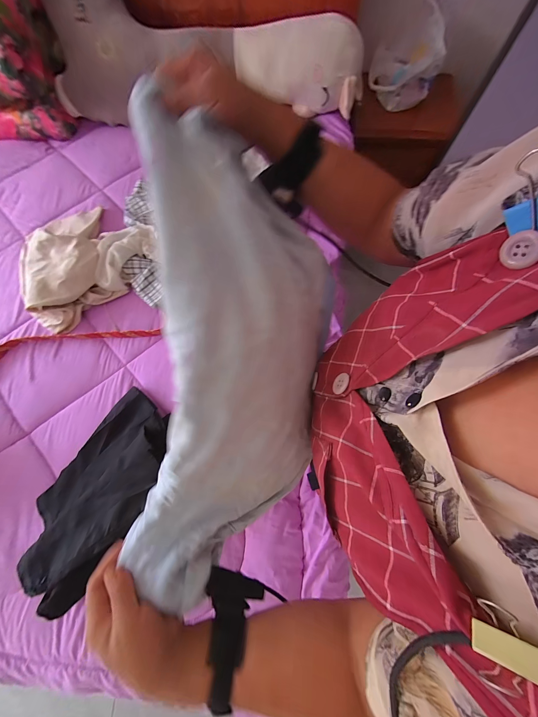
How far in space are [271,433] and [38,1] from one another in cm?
172.1

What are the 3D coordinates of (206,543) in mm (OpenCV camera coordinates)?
(-72, 210, 288)

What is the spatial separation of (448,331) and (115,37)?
148.6cm

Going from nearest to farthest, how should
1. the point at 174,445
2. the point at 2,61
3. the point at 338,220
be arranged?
the point at 174,445 < the point at 338,220 < the point at 2,61

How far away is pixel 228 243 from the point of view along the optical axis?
0.797 ft

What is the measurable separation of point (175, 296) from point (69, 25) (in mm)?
1463

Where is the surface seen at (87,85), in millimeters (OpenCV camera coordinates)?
(-708, -1068, 979)

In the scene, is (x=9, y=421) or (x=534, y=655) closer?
(x=534, y=655)

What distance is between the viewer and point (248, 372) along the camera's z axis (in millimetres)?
243

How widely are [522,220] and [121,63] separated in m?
1.48

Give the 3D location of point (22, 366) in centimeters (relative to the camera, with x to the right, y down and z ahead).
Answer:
(-72.1, 2.4, 73.6)

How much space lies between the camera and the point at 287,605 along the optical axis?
0.974 ft

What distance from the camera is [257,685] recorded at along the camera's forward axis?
23.7 cm

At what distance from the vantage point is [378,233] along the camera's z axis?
0.36 m

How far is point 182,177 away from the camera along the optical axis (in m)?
0.24

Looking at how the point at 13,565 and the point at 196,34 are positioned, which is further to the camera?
the point at 196,34

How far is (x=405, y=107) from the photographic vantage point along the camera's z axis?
1.20 meters

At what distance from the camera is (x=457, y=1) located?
1182 millimetres

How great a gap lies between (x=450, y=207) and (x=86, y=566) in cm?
84.4

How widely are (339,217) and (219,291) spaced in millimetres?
235

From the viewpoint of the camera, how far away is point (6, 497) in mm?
647

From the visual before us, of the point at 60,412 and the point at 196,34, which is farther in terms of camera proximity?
the point at 196,34

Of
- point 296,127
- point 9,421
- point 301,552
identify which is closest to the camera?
point 296,127
